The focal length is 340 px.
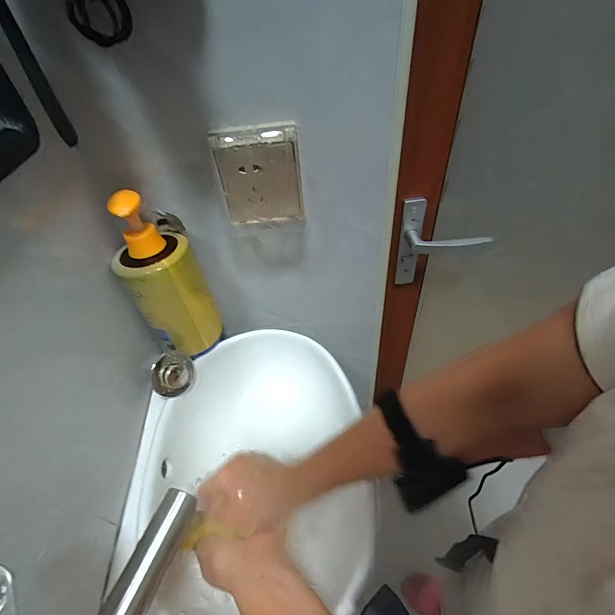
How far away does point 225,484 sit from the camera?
0.333 metres

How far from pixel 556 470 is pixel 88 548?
0.392 metres

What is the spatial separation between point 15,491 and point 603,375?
1.313 feet

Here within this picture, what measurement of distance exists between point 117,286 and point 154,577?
30.1cm

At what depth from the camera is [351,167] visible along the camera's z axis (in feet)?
1.426

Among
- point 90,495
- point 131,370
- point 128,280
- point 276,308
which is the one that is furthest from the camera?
point 276,308

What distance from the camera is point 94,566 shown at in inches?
12.28

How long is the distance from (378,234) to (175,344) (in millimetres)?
319

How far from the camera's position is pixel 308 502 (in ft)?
1.066

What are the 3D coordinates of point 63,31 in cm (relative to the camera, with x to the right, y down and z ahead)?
(-21.4, -24.1, 29.7)

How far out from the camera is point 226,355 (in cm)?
50.4

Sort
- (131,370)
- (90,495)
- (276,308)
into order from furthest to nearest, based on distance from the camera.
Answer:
(276,308), (131,370), (90,495)

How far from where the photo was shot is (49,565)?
0.873 feet

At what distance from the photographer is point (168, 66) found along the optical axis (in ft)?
1.047

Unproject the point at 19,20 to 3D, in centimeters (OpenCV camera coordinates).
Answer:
(-24.7, -24.5, 29.0)

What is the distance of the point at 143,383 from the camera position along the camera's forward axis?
45.1 cm

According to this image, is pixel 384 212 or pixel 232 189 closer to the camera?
pixel 232 189

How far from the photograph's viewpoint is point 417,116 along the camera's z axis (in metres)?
0.538

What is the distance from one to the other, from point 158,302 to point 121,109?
8.18 inches

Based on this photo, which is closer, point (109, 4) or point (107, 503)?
point (109, 4)

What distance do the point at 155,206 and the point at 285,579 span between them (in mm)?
416

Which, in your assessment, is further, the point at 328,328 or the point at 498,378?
the point at 328,328

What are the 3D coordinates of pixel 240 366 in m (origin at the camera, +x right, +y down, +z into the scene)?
(-0.102, 0.090, 0.512)
